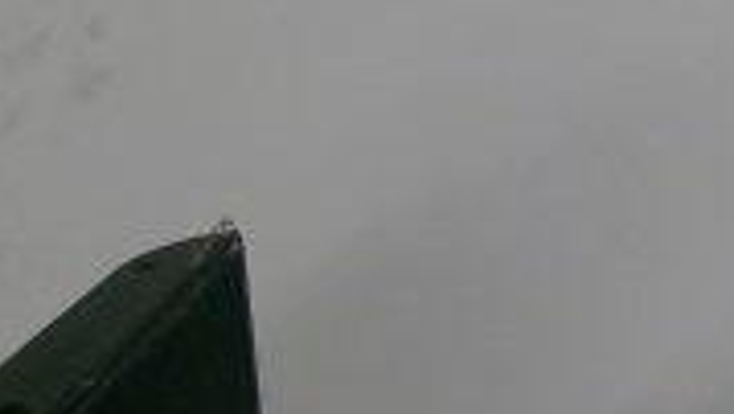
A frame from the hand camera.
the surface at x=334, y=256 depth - 0.192 metres
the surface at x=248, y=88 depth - 0.233 metres
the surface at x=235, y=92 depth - 0.234 metres
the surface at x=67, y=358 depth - 0.076 metres
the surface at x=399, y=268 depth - 0.184 metres
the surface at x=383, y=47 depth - 0.227 metres
